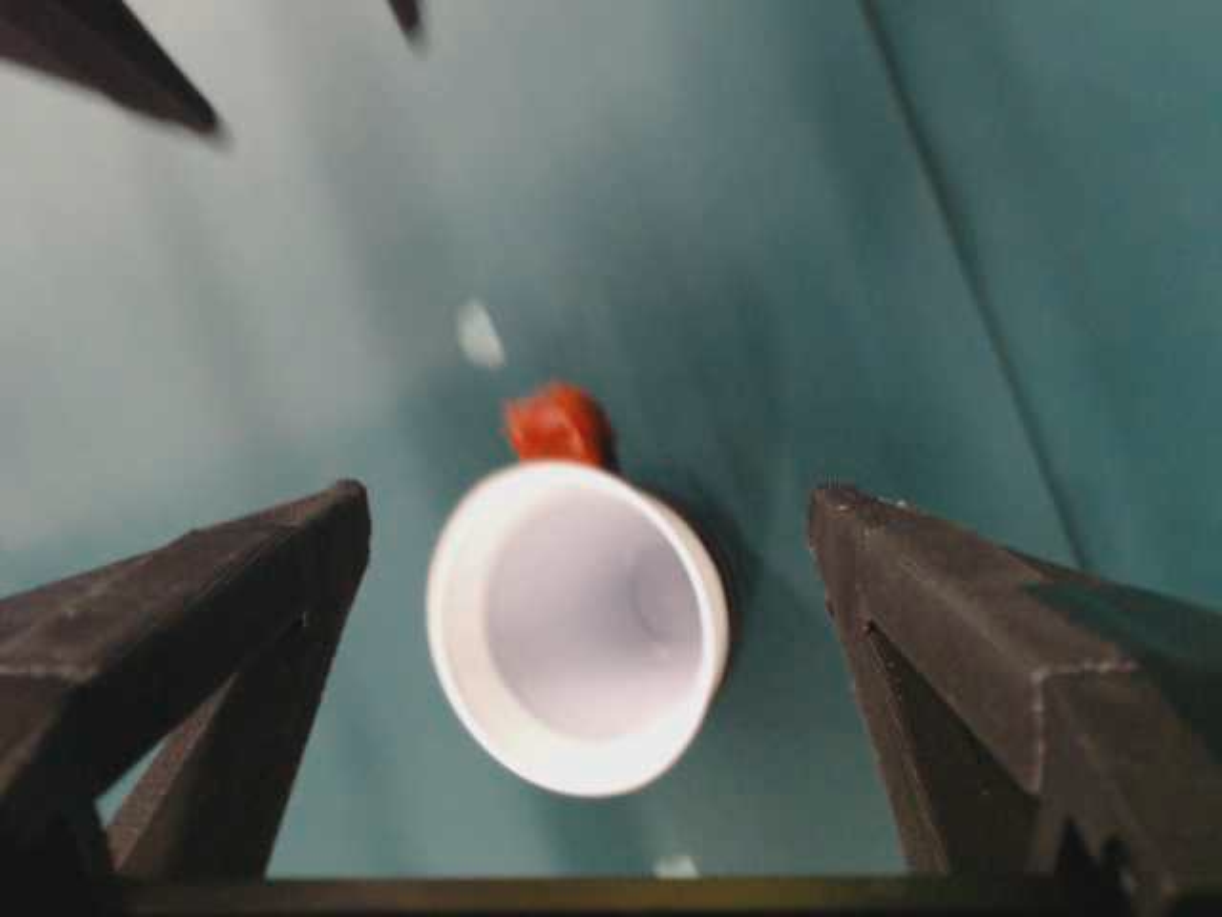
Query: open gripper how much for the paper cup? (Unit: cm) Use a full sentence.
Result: The paper cup is approximately 8.3 cm in width.
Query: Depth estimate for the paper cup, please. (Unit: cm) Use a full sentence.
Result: The picture puts the paper cup at a depth of 35.6 cm.
